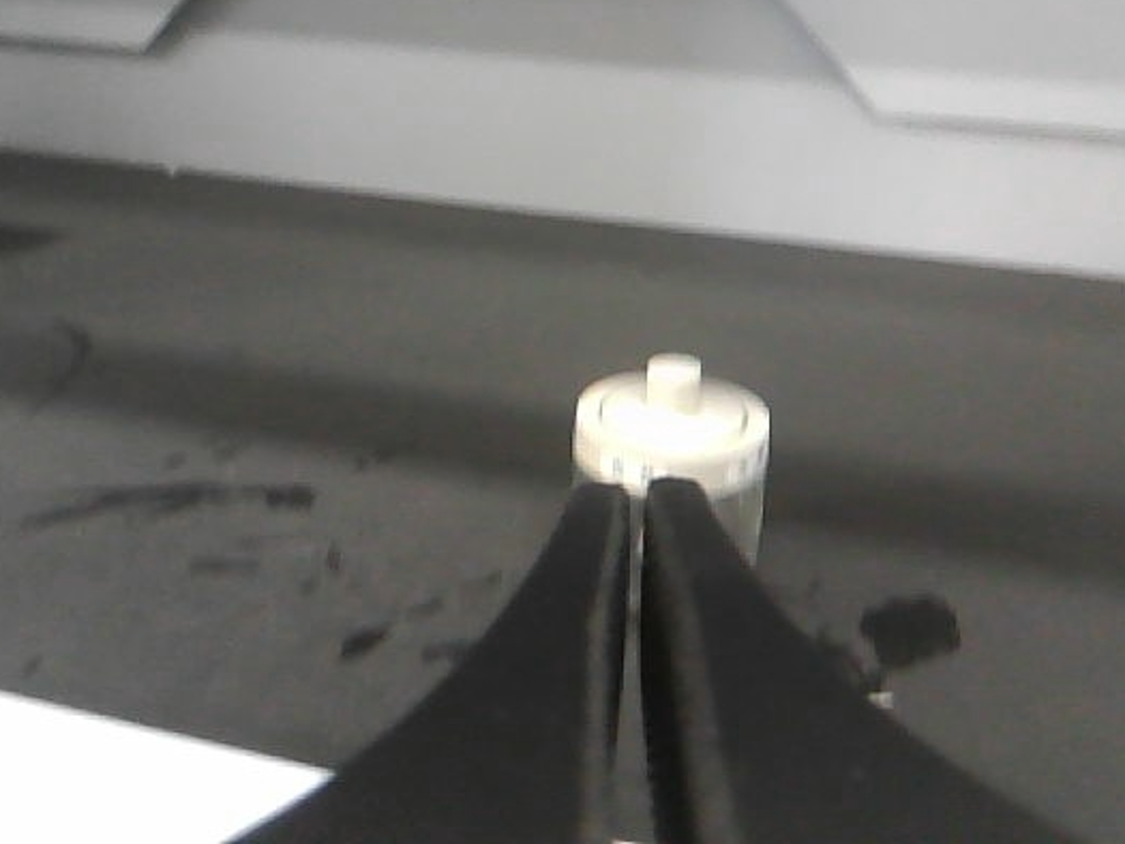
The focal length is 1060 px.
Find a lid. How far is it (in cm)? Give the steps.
Pixel: (652, 425)
Edges: (577, 425), (768, 425)
Size in pixels = 768 − 577 = 191 px
Actual size ≈ 7.8 cm
Distance from the camera = focal length × actual size / size in pixels = 1060 × 7.8 / 191 = 43.3 cm
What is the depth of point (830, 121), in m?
0.942
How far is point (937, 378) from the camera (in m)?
0.699
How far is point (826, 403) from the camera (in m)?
0.650
